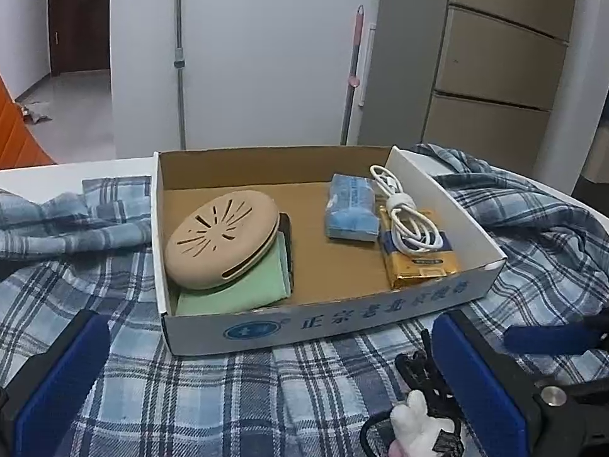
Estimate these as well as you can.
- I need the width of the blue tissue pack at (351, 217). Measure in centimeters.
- Roughly 4.0 cm.
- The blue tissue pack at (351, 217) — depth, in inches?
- I'd estimate 12.0 in.
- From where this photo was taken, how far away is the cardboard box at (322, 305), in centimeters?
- Roughly 20.4 cm.
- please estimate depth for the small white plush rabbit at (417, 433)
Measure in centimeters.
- The camera is 14.8 cm from the small white plush rabbit at (417, 433).
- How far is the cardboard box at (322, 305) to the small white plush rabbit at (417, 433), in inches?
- Around 3.4 in, point to point.
